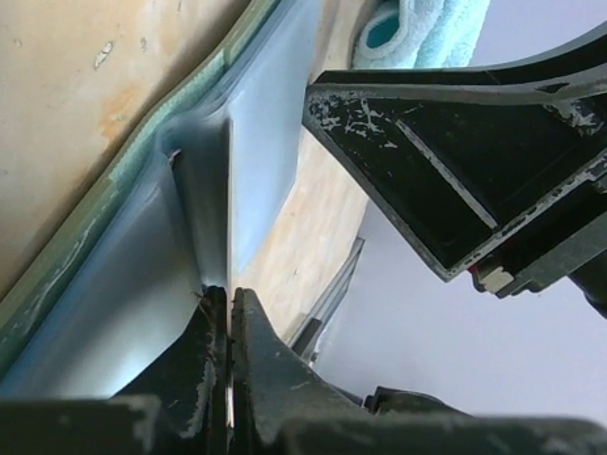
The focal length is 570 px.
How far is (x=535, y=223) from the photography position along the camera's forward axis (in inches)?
7.60

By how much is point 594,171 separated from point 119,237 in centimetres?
13.9

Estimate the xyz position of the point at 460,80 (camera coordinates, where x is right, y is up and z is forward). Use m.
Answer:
(0.057, 0.054, 0.218)

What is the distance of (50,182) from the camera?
9.7 cm

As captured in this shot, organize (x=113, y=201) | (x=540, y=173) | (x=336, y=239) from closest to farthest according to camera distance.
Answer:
1. (x=113, y=201)
2. (x=540, y=173)
3. (x=336, y=239)

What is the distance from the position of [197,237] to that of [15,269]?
0.183 feet

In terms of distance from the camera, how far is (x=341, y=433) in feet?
0.113

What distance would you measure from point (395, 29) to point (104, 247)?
23.1 cm

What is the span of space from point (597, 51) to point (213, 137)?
0.155m

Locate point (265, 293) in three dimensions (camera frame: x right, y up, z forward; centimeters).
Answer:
(-2.1, -3.5, 30.3)

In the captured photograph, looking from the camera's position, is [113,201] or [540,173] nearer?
[113,201]

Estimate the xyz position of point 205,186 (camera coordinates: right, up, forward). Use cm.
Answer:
(-2.4, 1.0, 13.7)

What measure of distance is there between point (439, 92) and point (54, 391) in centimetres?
14.3

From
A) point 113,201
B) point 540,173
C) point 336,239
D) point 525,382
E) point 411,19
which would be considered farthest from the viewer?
point 525,382

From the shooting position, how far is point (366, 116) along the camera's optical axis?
194mm

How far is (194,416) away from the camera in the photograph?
72 mm

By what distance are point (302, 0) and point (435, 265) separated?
0.315 feet

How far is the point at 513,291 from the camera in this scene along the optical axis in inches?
7.75

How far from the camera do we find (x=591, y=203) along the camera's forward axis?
7.34 inches

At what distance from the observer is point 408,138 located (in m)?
0.193

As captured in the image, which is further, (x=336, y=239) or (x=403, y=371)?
(x=403, y=371)

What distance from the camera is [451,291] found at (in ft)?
2.389

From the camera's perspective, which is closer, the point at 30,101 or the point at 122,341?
the point at 30,101
